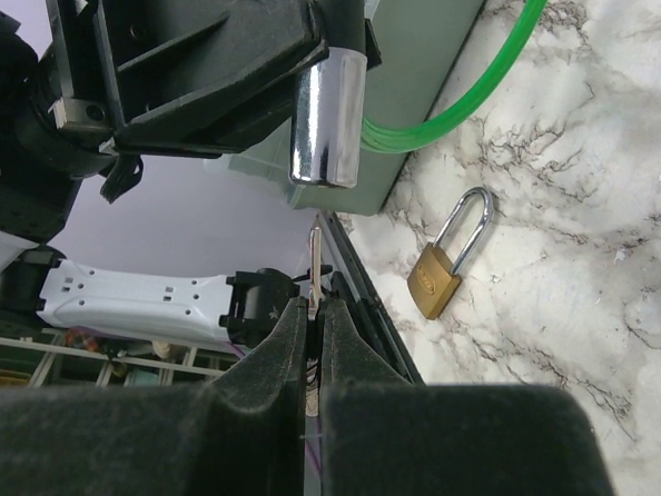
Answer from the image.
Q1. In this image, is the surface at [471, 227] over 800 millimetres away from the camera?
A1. no

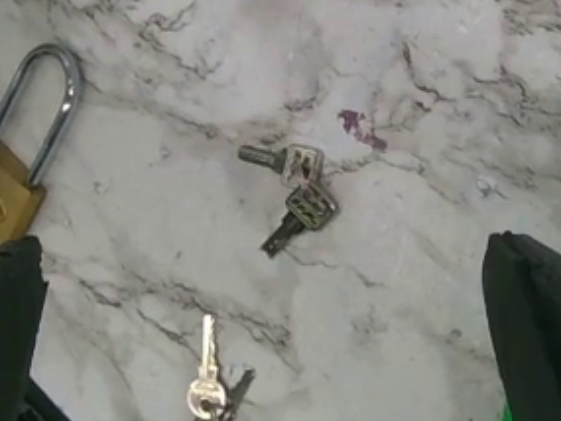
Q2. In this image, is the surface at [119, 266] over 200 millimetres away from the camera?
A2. yes

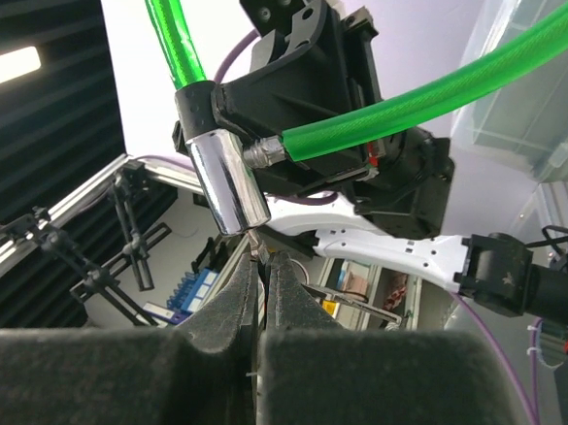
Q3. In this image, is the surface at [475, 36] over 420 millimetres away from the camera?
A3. yes

